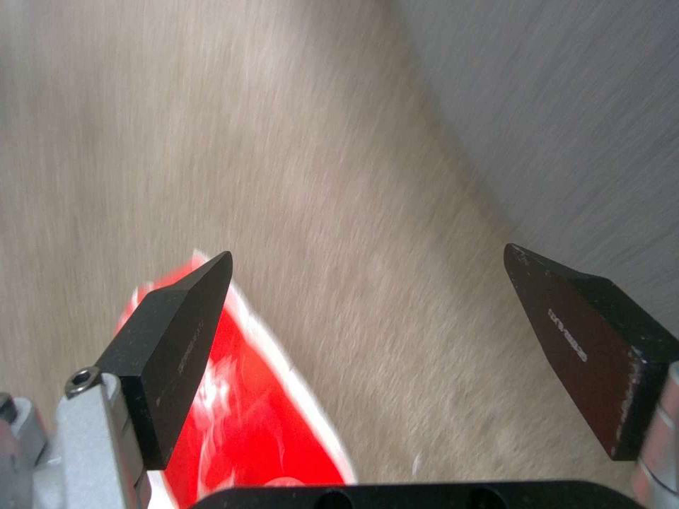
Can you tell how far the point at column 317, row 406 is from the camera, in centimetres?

Its depth is about 26.0 centimetres.

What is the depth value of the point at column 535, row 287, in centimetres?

It's about 10.9 centimetres away.

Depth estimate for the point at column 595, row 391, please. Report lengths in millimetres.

Looks like 86 millimetres.

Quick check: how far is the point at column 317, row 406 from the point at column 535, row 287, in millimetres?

Close to 187 millimetres.

